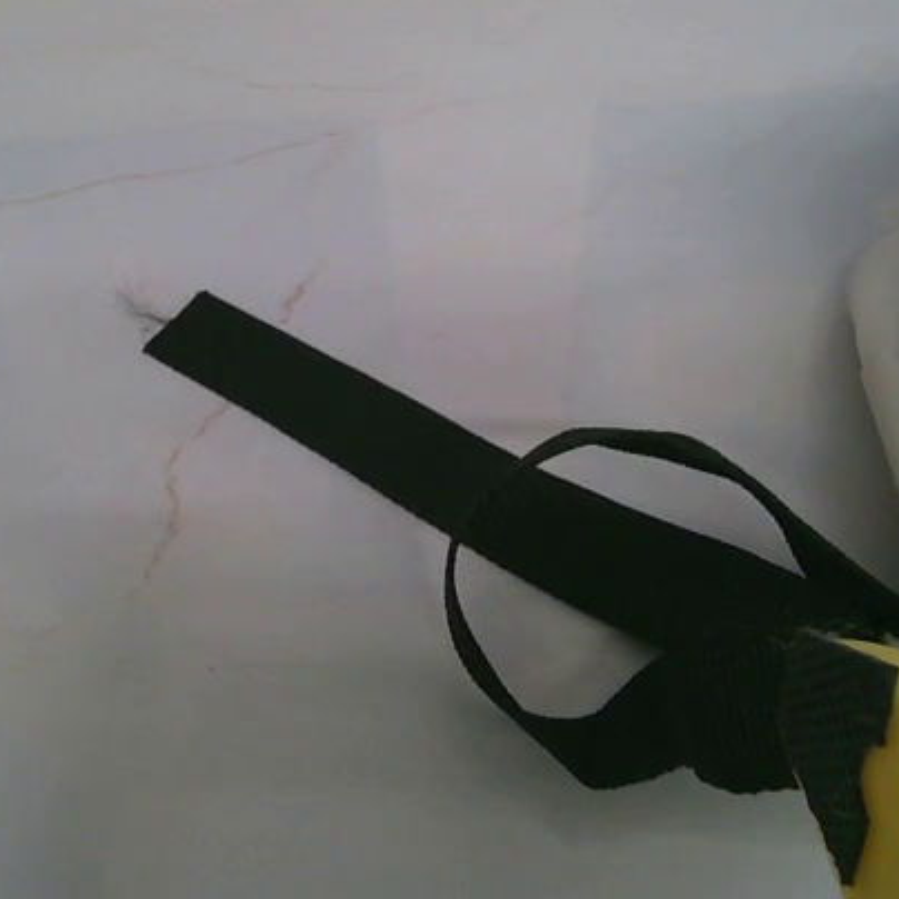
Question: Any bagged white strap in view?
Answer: No.

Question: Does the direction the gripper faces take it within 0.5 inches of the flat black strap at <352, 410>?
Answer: No.

